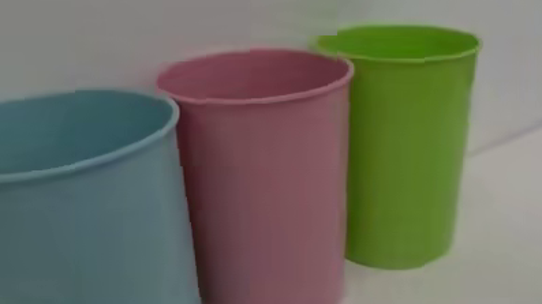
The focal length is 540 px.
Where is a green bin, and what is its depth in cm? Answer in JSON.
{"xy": [410, 117], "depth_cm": 48.6}
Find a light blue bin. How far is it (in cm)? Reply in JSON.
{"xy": [86, 220], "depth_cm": 30.3}
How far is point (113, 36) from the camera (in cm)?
44.3
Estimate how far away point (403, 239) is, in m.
0.549
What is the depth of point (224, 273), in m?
0.454
